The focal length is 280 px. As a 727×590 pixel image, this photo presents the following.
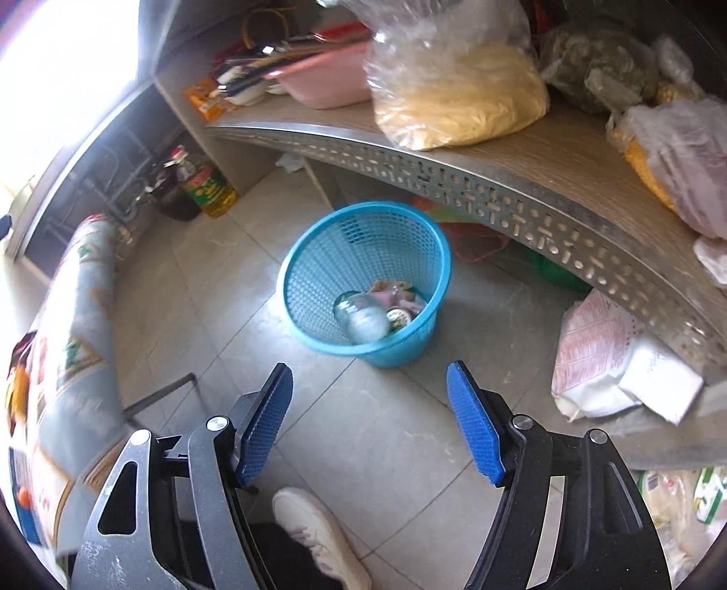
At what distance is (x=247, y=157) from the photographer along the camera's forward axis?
91.3 cm

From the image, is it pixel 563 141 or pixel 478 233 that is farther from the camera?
pixel 478 233

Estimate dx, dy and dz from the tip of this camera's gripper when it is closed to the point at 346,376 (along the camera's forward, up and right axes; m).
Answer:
(0.403, -0.115, -0.050)

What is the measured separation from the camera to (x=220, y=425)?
6.8cm

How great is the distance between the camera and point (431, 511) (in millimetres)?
368

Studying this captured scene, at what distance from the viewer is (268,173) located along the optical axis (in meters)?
1.021

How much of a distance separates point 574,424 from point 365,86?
24.65 inches

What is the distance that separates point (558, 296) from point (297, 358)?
0.565 metres

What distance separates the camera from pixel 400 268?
0.534 meters

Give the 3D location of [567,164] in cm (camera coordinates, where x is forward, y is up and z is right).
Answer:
(17.8, 11.7, 17.1)

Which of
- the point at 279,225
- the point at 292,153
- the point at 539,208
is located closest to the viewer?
the point at 539,208

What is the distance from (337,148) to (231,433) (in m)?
0.338

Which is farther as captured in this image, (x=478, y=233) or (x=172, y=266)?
(x=172, y=266)

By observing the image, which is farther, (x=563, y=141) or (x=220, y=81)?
(x=220, y=81)

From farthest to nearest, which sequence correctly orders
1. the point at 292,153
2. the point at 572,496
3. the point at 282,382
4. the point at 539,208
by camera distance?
the point at 292,153 > the point at 539,208 > the point at 282,382 > the point at 572,496

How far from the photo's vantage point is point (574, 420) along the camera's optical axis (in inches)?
14.38

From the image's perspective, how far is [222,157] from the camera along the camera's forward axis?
2.752ft

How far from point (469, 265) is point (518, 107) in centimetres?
39.2

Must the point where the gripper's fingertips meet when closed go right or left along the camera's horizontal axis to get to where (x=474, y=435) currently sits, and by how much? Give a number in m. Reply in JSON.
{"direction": "right", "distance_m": 0.033}

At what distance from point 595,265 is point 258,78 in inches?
16.10

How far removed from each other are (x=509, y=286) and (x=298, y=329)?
1.358ft

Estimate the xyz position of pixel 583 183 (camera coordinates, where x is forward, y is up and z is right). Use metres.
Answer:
(0.166, 0.095, 0.173)

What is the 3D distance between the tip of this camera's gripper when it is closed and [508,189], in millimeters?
169

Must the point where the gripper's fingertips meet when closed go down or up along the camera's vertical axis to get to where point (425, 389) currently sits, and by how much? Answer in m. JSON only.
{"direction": "down", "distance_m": 0.127}

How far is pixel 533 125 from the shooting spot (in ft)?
0.695

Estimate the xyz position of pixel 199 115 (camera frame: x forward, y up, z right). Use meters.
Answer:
(0.667, 0.632, -0.593)

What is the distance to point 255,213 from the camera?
900mm
